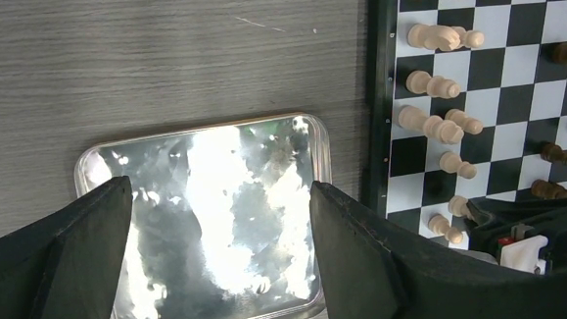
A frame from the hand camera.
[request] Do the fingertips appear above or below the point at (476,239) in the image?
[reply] Above.
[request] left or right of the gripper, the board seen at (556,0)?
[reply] Right.
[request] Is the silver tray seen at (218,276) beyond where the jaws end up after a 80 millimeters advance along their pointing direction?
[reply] No.
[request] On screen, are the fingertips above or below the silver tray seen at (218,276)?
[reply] Above.
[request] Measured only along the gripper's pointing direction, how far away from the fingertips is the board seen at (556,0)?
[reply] About 205 millimeters.
